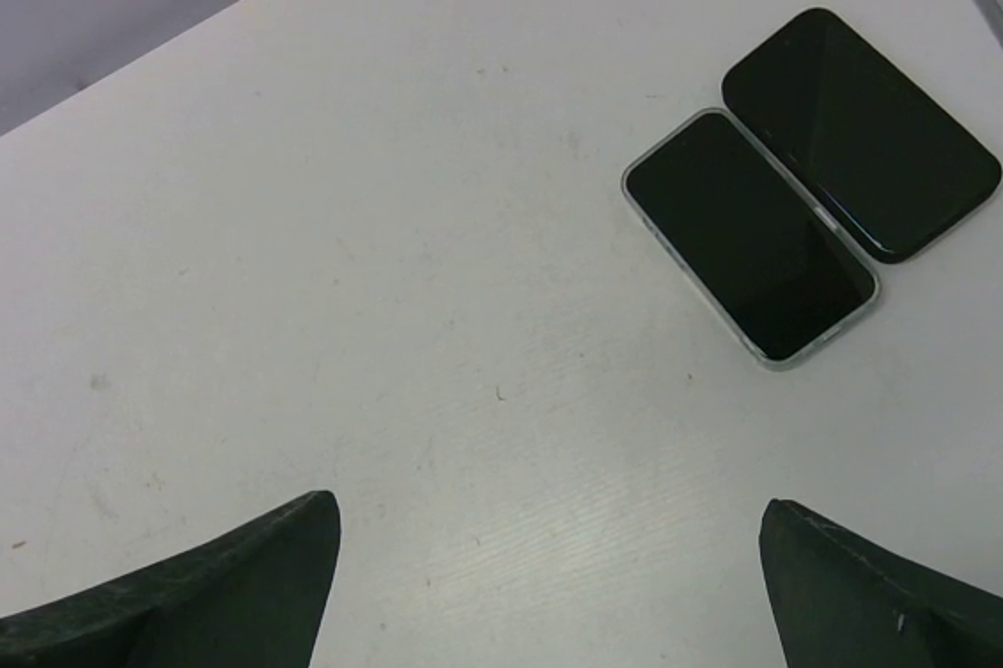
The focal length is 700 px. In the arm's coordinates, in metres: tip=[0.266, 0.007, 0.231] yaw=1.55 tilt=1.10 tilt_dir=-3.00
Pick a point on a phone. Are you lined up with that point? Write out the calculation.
Phone: at (883, 158)
Going straight down, the gripper lands at: (682, 545)
Gap right in the image ≈ 0.113 m
Gap up in the image ≈ 0.198 m
Image right, in the arm's axes = (cos(yaw), sin(yaw)) = (cos(1.55), sin(1.55)) = (0.021, 1.000)
Image up, in the arm's axes = (-sin(yaw), cos(yaw)) = (-1.000, 0.021)
Move = gap right × image right + gap up × image up = 0.113 × (0.021, 1.000) + 0.198 × (-1.000, 0.021) = (-0.196, 0.117) m
Goal = tip + move = (0.266, 0.007) + (-0.196, 0.117) = (0.070, 0.124) m
Length of the move = √((-0.196)² + 0.117²) = 0.228 m
Lined up (within 0.02 m)? 0.228 ≥ 0.02, so no
